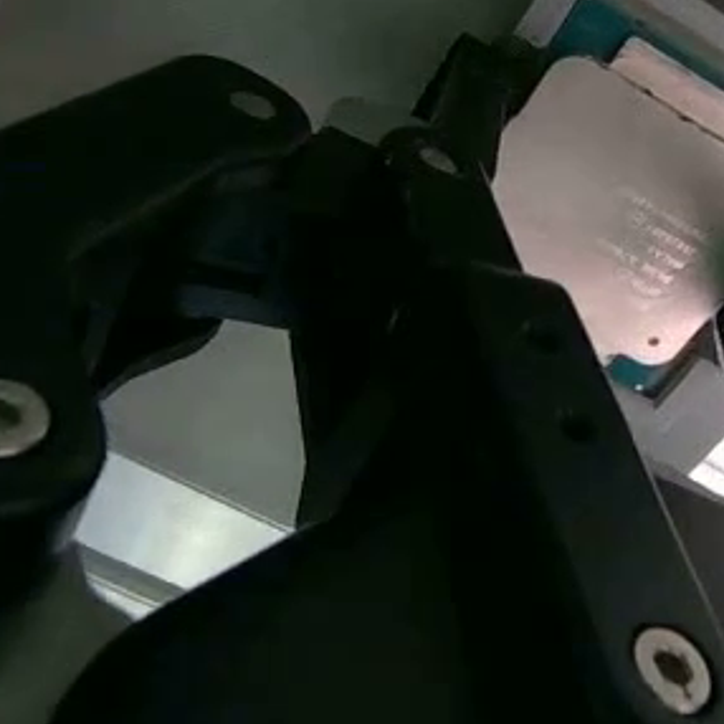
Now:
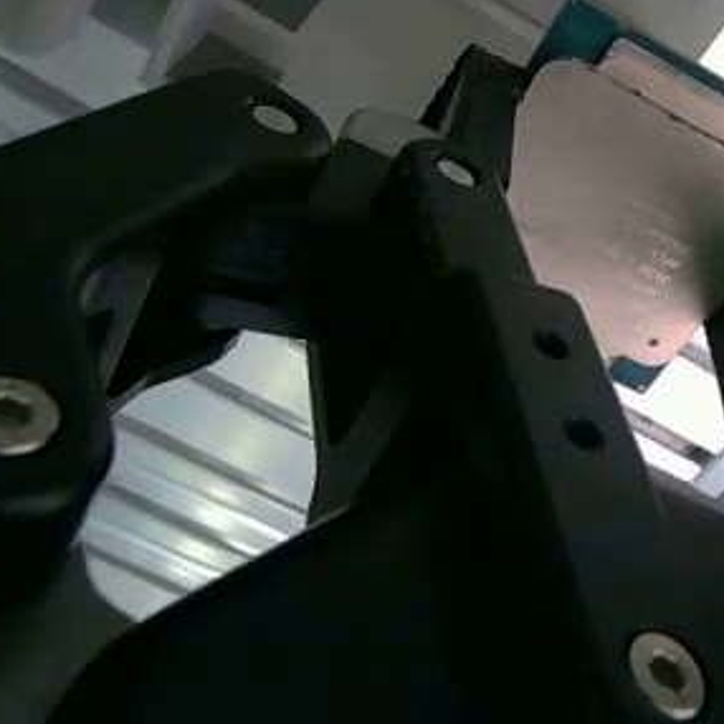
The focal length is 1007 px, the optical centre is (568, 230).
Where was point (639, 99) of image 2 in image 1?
moved
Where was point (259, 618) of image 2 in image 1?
on the gripper
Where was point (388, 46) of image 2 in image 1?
[246, 341]
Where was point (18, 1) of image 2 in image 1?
out of view
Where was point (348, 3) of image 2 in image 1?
hidden
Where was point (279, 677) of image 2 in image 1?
on the gripper
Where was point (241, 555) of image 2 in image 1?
out of view
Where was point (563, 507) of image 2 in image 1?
on the gripper
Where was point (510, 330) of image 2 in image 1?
on the gripper
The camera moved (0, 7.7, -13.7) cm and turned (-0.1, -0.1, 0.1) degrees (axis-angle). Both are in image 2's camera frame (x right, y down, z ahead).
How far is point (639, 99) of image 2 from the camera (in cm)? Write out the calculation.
In image 1: it moved, so can't triangulate
Depth by eye: about 13.9 cm
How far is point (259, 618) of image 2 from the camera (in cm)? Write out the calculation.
In image 1: it moves with the camera, so can't triangulate
Depth by eye: about 6.4 cm
